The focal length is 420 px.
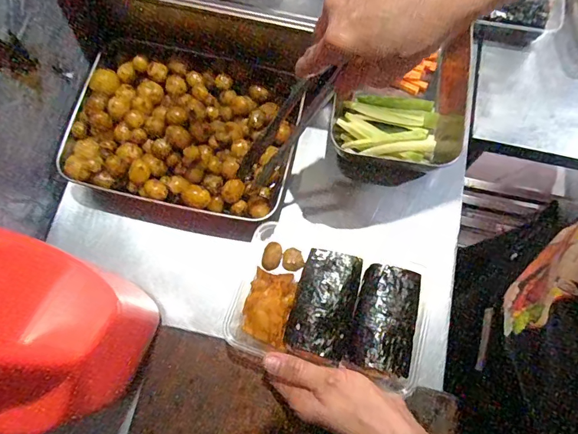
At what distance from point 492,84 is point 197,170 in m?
0.393

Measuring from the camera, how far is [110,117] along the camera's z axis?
17.99 inches

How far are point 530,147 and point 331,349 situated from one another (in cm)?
37.4

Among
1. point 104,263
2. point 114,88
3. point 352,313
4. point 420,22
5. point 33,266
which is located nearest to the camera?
point 420,22

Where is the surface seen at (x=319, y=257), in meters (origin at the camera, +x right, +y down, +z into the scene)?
(0.029, 0.038, 0.390)

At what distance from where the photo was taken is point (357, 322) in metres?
0.369

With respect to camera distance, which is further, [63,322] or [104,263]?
[104,263]

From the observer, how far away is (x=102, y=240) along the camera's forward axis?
0.531 meters

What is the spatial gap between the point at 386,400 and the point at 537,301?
139 millimetres

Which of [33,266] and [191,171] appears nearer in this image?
[33,266]

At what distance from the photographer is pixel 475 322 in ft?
1.365

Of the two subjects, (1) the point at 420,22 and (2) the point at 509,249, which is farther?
(2) the point at 509,249

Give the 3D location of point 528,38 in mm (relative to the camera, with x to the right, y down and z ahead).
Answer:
(320, -239, 557)

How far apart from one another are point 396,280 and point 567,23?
17.59 inches

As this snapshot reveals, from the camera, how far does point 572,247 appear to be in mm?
313

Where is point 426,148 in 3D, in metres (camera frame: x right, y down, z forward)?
(0.162, -0.081, 0.494)

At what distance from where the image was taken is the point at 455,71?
1.777 feet

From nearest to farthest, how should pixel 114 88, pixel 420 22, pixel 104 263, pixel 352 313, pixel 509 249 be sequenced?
pixel 420 22, pixel 352 313, pixel 509 249, pixel 114 88, pixel 104 263

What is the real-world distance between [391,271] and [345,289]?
0.150 ft

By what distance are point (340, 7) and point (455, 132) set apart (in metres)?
0.309

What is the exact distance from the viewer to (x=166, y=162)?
1.540 ft

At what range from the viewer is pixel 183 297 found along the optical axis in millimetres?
559

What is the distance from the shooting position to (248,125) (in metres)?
0.496
